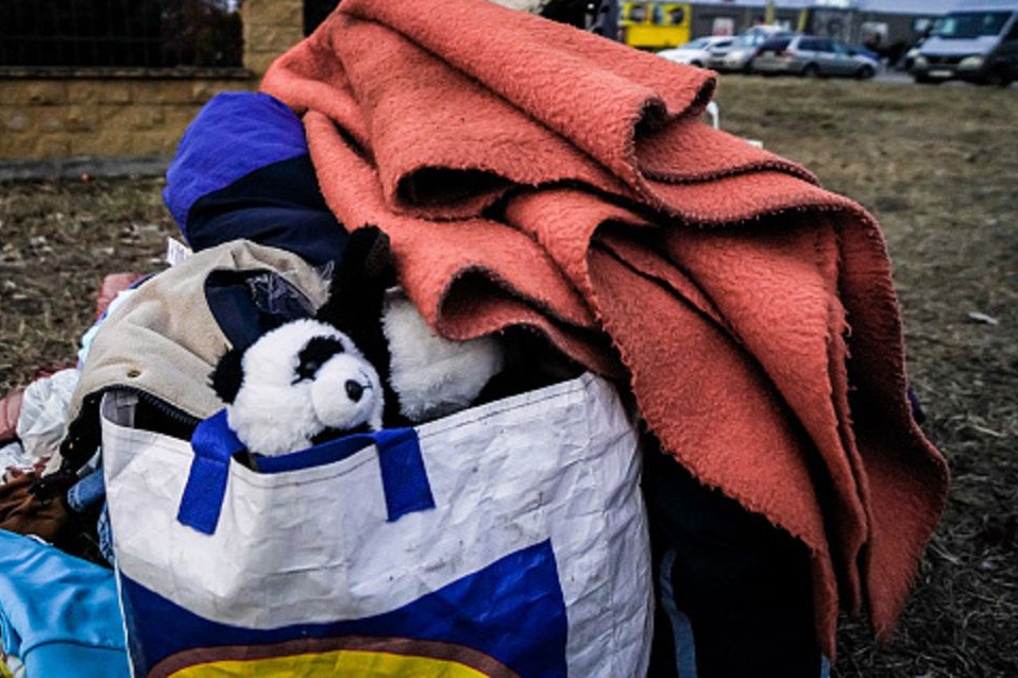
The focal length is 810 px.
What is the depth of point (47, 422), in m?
1.88
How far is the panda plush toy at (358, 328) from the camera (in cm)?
98.0
